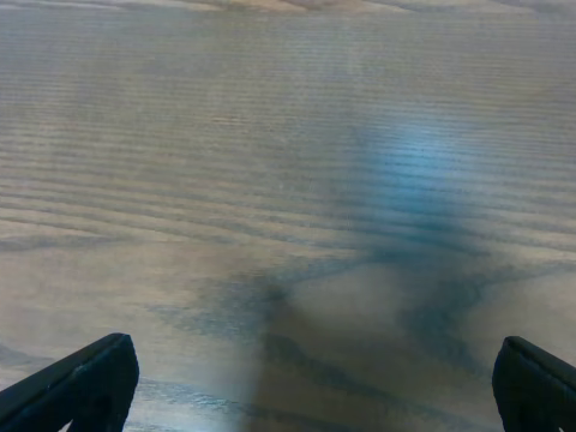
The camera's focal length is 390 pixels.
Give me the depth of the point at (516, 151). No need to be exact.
roughly 0.21 meters

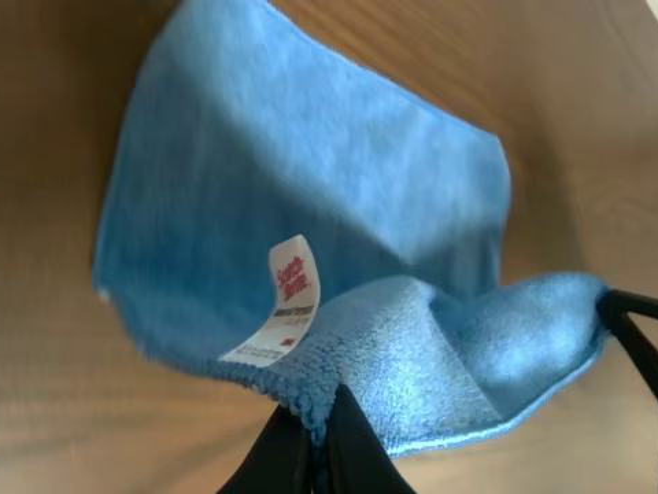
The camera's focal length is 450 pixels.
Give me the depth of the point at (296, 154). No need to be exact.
roughly 0.25 meters

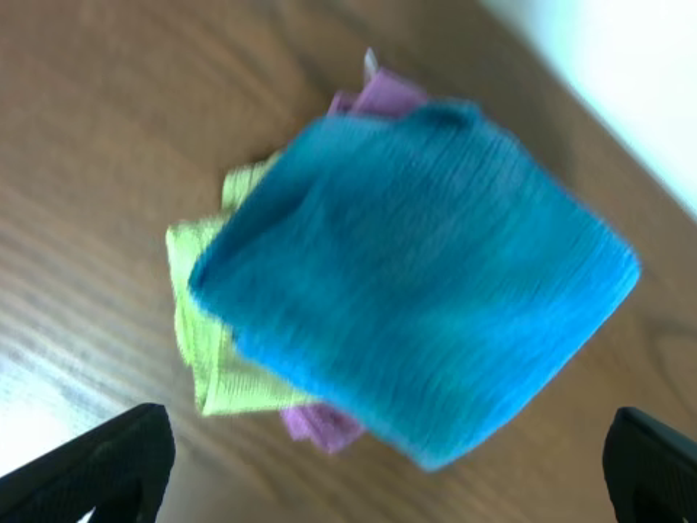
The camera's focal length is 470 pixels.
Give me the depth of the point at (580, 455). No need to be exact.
roughly 0.36 meters

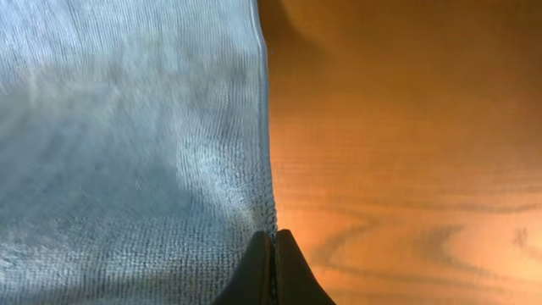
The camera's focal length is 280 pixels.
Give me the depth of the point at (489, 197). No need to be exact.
roughly 0.22 meters

